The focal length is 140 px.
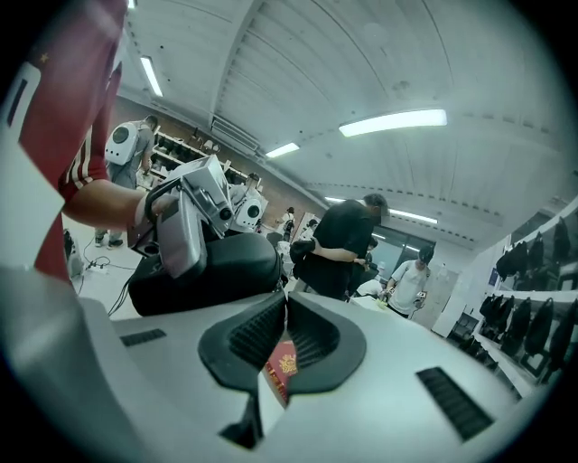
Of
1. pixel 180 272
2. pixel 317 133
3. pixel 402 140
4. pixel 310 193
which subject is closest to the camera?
pixel 180 272

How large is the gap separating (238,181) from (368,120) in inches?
130.63

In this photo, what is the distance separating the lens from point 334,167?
3.158m

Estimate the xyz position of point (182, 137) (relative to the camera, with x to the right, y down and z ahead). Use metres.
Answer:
(-2.857, -2.402, 2.742)

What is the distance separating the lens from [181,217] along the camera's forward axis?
87 millimetres

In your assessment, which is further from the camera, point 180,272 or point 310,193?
point 310,193

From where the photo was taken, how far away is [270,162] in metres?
4.229

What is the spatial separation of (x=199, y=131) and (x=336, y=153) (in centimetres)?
372.2

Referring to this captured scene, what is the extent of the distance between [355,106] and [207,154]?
135.46 inches

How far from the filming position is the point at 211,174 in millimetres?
144

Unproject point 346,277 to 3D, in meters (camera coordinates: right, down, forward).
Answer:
(0.403, 0.358, 0.877)

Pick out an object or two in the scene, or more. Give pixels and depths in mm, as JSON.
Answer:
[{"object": "case", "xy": [208, 271], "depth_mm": 80}]

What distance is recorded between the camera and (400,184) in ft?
7.689

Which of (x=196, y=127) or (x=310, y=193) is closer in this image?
(x=196, y=127)

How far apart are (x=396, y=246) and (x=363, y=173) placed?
2.855 metres

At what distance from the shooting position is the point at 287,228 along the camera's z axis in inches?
171.17

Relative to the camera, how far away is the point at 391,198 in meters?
2.802

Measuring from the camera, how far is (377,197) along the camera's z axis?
3.226 feet
